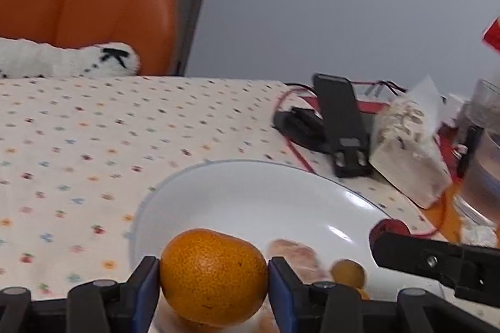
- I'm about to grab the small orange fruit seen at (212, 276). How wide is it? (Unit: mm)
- 39 millimeters
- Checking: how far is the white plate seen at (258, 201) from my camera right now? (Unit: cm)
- 30.5 centimeters
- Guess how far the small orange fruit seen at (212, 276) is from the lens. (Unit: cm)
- 13.5 centimeters
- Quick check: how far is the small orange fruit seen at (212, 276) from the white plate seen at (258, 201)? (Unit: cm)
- 17.4 centimeters
